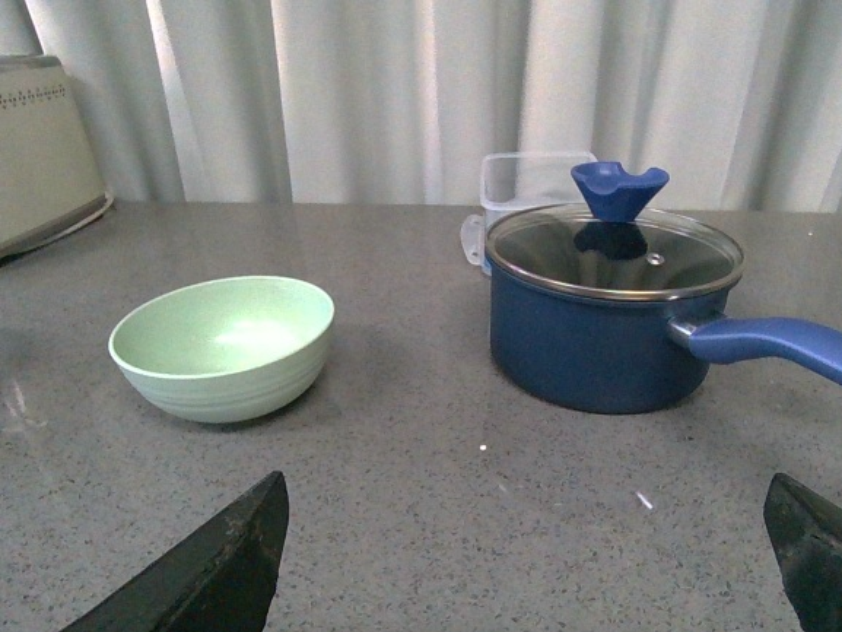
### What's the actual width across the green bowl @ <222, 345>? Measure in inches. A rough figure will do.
Roughly 5 inches

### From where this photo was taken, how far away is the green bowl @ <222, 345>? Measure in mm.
Roughly 426 millimetres

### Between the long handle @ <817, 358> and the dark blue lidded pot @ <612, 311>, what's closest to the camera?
The long handle

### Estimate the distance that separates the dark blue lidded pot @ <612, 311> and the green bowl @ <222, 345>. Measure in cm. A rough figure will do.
Roughly 28 centimetres

